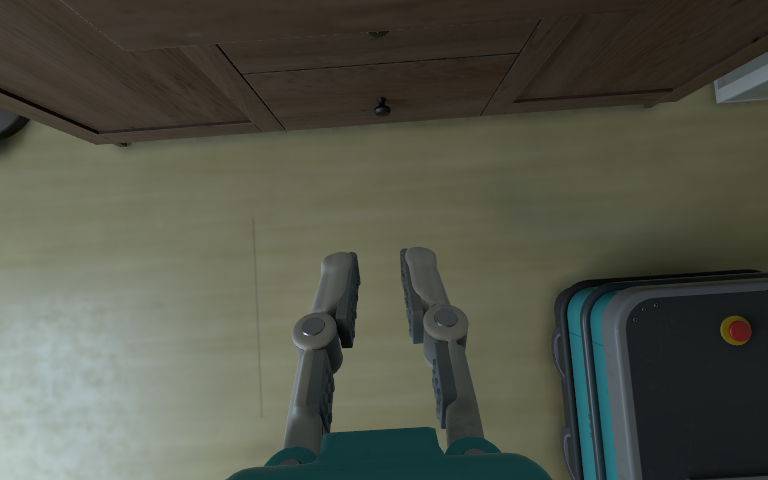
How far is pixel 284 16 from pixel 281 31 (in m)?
0.018

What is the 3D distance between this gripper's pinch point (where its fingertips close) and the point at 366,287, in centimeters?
70.1

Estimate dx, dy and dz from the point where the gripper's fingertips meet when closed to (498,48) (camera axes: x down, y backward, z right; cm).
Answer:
(-31.9, -39.0, 18.3)

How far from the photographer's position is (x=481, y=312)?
0.802 meters

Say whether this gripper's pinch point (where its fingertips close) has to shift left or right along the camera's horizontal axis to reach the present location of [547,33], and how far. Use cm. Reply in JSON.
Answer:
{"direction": "right", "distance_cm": 24.6}

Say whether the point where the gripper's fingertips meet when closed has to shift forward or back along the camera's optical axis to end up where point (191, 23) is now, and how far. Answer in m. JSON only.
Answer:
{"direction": "forward", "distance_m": 0.140}

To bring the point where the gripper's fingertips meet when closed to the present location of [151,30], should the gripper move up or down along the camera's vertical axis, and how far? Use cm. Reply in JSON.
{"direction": "up", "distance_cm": 18.8}

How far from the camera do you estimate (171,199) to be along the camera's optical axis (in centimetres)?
83.3

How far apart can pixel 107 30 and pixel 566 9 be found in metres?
0.379

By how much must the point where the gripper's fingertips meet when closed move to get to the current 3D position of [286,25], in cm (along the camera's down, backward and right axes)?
(-19.5, -14.9, -8.0)

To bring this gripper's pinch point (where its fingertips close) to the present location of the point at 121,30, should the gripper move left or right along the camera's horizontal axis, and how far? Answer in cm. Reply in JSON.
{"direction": "left", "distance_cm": 21.2}

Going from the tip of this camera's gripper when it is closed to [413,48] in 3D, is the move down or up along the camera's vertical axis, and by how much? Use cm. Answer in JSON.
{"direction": "up", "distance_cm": 31.1}

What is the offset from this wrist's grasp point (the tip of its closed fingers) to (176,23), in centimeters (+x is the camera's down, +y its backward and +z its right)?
(-19.0, -13.9, -16.5)

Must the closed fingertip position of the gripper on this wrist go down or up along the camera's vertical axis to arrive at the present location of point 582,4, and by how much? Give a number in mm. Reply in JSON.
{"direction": "up", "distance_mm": 212}

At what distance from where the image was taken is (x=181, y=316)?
81.5 cm

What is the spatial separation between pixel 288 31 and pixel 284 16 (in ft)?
0.056

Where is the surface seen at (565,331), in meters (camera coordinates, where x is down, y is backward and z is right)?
(0.198, -0.694, 0.392)

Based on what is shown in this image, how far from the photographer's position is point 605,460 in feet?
1.976

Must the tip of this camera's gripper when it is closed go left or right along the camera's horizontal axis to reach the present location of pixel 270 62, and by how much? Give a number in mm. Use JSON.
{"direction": "left", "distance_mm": 177}

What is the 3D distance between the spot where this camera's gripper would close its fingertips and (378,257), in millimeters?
696
